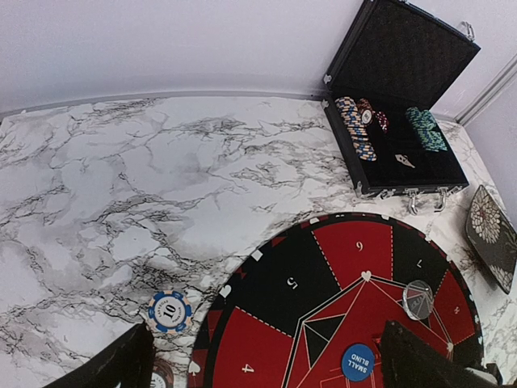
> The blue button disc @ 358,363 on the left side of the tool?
No
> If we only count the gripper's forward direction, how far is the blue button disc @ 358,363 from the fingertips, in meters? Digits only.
0.112
